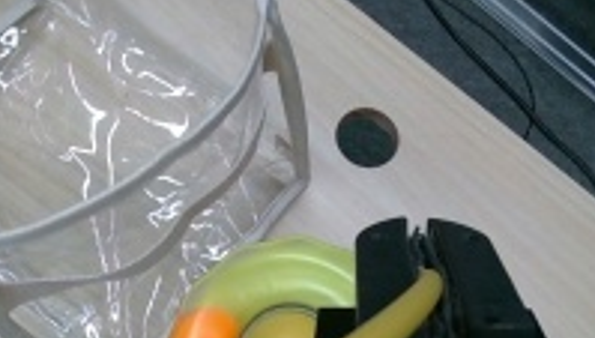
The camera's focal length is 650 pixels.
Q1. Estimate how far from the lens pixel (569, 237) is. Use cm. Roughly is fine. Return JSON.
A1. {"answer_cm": 49}

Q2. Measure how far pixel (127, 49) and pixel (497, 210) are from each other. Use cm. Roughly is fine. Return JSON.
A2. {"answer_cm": 31}

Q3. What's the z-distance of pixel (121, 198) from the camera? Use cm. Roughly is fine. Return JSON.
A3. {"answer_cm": 27}

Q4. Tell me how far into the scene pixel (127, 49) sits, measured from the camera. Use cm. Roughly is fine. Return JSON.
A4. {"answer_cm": 51}

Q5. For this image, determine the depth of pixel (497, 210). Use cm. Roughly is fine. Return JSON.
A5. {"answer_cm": 49}

